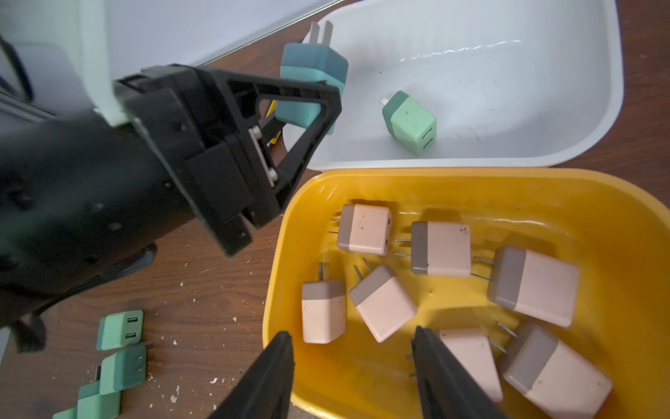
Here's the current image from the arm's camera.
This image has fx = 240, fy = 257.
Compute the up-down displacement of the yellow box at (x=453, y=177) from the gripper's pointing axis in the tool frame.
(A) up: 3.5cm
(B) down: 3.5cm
(A)

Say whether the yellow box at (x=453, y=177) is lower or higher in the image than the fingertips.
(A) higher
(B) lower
(A)

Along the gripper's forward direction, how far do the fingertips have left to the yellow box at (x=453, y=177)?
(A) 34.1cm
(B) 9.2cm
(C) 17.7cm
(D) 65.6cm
(B)

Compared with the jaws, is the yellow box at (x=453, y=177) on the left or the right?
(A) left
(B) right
(B)

